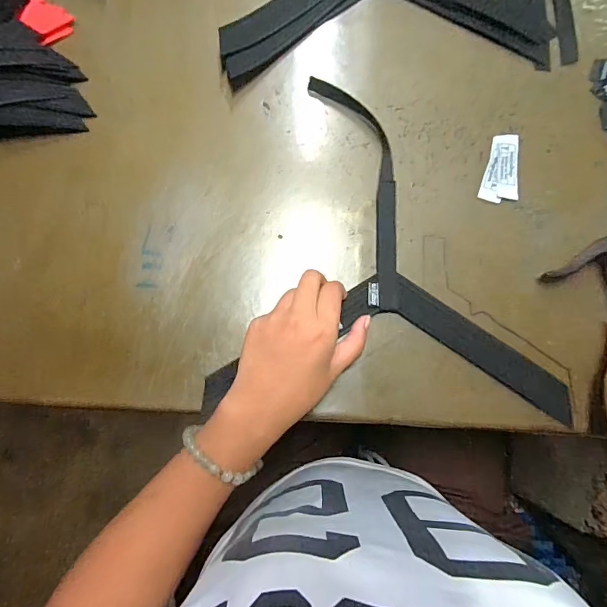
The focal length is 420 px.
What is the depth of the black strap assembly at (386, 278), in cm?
38.3
